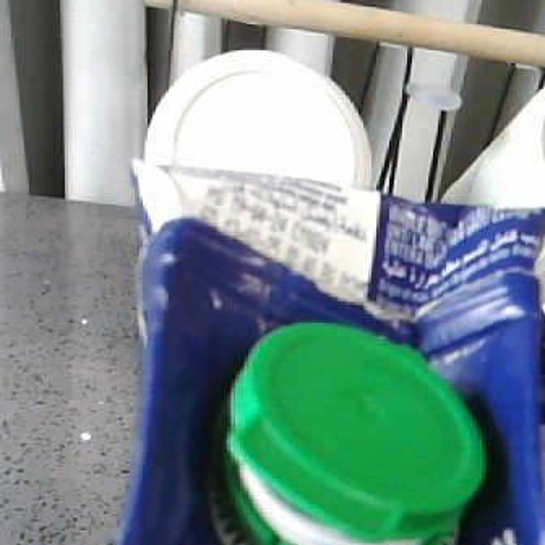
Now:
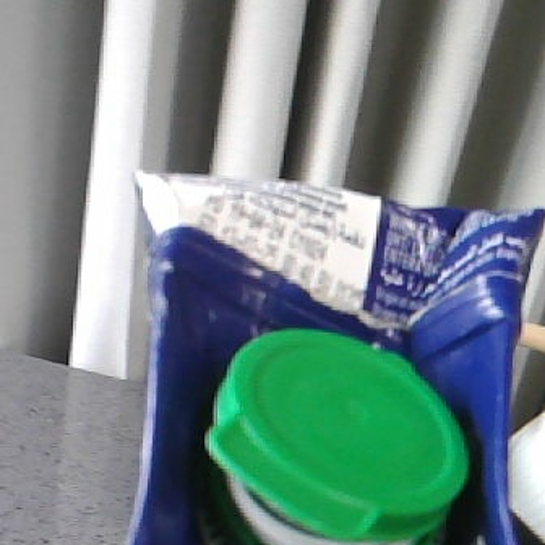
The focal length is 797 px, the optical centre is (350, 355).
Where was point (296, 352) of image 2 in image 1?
moved
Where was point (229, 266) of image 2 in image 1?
moved
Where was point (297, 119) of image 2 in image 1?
out of view
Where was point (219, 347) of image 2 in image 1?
moved
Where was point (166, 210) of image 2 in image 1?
moved
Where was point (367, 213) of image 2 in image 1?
moved
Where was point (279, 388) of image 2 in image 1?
moved
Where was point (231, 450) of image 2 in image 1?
moved
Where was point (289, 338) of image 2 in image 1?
moved
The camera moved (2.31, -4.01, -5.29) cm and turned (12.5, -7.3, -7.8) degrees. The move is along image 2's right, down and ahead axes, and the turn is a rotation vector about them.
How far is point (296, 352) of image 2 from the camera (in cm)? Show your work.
Same point in image 1: it moved, so can't triangulate
Depth by eye ≈ 9.6 cm
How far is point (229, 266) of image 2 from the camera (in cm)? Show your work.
Same point in image 1: it moved, so can't triangulate
Depth by eye ≈ 10.6 cm
